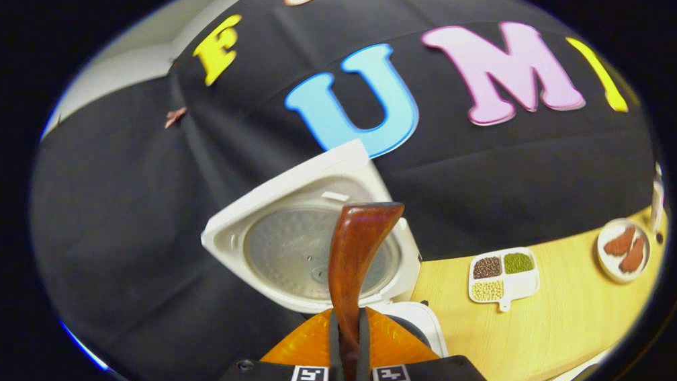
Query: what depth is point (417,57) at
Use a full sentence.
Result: Point (417,57) appears at a camera distance of 37.1 centimetres.
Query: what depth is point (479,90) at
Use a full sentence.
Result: Point (479,90) appears at a camera distance of 34.9 centimetres.
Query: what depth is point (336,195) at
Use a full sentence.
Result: Point (336,195) appears at a camera distance of 19.0 centimetres.
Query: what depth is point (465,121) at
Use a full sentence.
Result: Point (465,121) appears at a camera distance of 39.7 centimetres.
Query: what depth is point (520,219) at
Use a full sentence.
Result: Point (520,219) appears at a camera distance of 41.3 centimetres.
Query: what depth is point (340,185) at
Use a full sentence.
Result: Point (340,185) appears at a camera distance of 18.3 centimetres.
